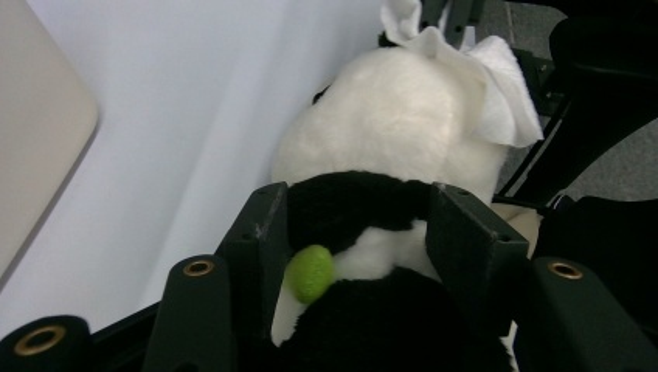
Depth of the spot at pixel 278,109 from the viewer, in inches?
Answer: 11.7
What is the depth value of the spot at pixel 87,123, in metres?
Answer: 0.253
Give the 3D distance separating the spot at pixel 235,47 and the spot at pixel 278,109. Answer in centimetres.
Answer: 8.5
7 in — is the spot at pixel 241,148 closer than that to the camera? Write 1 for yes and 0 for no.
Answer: 0
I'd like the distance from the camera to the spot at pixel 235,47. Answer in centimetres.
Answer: 32.3
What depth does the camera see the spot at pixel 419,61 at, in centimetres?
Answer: 15.0
